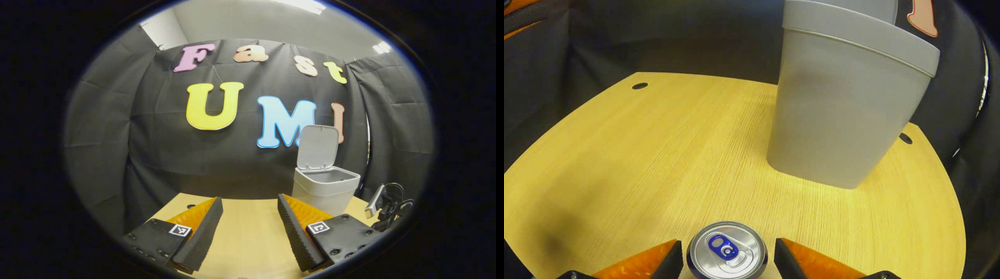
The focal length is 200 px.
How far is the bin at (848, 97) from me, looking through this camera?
It's roughly 21.7 centimeters from the lens.
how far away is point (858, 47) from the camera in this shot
Around 17.5 centimeters.
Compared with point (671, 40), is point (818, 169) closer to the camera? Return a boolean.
True
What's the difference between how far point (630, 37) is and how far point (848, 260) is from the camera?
Point (630, 37) is farther by 33.6 centimeters.
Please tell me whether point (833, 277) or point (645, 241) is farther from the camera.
Point (645, 241), I'd say.
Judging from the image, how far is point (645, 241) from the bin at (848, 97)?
33.1 centimeters
